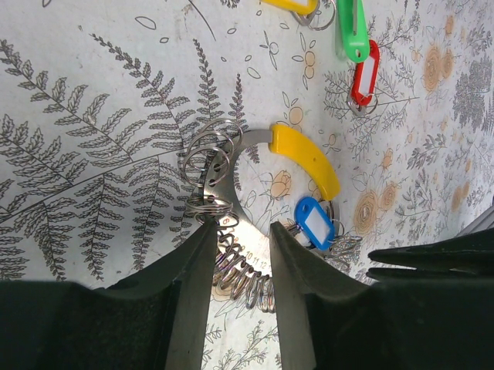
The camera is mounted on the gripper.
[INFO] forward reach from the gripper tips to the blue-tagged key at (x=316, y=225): 35 millimetres
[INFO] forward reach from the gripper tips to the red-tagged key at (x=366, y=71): 128 millimetres
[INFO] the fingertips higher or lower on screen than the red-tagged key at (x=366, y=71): lower
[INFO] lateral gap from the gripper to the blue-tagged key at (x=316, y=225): 52 millimetres right
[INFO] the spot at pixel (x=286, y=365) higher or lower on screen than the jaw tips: lower
